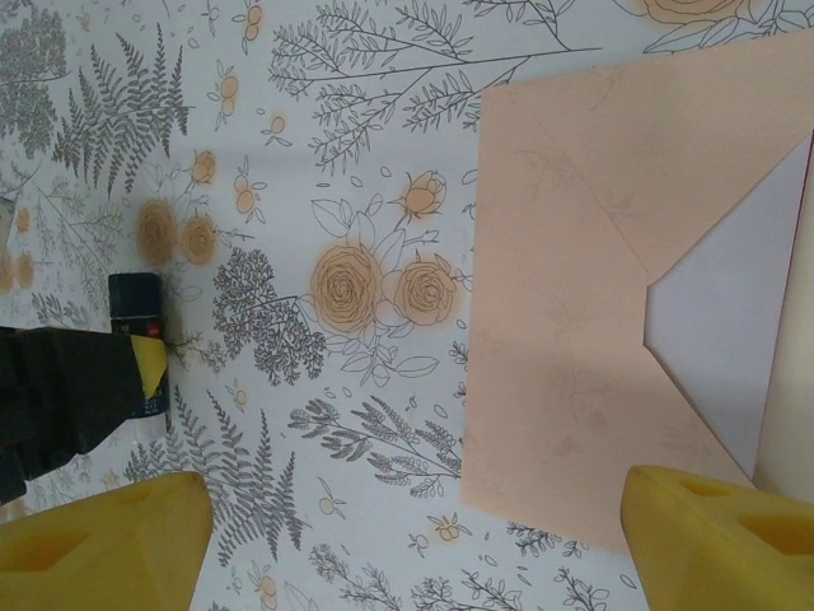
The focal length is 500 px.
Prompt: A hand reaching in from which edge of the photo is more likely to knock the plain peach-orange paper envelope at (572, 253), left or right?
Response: right

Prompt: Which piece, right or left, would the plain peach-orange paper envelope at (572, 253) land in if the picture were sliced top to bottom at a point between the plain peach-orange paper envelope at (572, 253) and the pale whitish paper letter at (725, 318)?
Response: left

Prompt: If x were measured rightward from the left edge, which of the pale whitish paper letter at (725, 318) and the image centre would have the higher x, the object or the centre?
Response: the object

